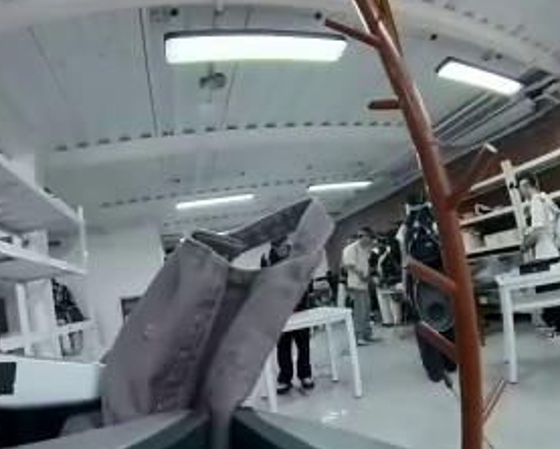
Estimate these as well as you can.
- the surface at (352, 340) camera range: 7.8 feet
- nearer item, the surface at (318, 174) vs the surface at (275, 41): the surface at (275, 41)
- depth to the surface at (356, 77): 10.0 feet
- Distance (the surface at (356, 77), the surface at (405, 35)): 2.2 feet
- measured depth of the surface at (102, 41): 6.0 feet
